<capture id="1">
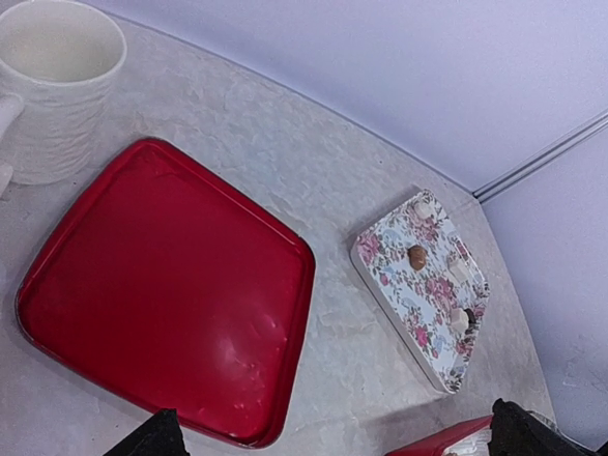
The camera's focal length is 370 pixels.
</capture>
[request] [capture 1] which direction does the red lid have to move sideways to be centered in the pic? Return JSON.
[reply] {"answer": "right"}
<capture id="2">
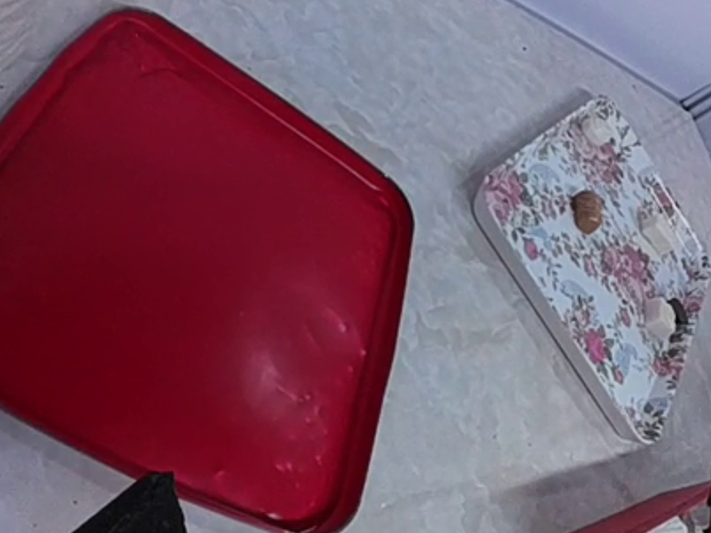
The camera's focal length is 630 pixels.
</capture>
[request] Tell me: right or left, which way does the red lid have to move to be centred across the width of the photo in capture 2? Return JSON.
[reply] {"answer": "right"}
